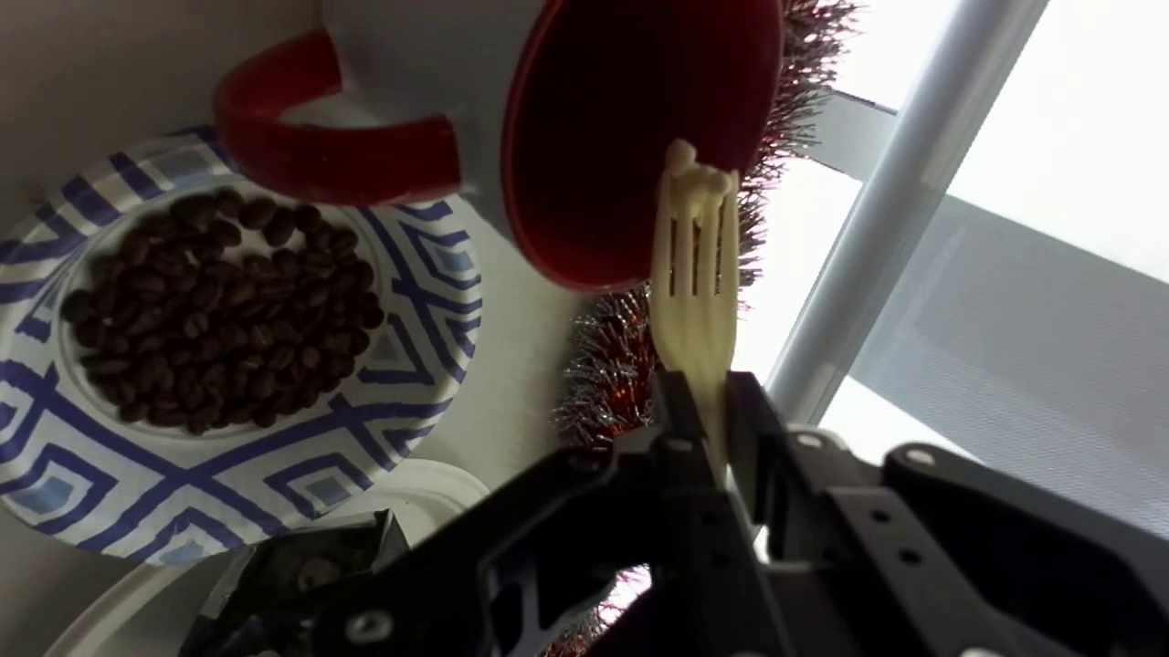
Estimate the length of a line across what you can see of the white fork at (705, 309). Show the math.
Physical size ~ 2.2 cm
Edges: (649, 307), (737, 311)
Size in pixels = sqrt((737 - 649)**2 + (311 - 307)**2) = 88 px
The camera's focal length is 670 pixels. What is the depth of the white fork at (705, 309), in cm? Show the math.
Distance from the camera = focal length * physical size / size in pixels = 670 * 2.2 / 88 = 16.8 cm
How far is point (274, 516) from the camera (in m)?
0.242
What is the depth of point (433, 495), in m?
0.323
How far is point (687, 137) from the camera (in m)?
0.203
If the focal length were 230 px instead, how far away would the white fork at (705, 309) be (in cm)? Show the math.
Distance from the camera = focal length * physical size / size in pixels = 230 * 2.2 / 88 = 5.8 cm
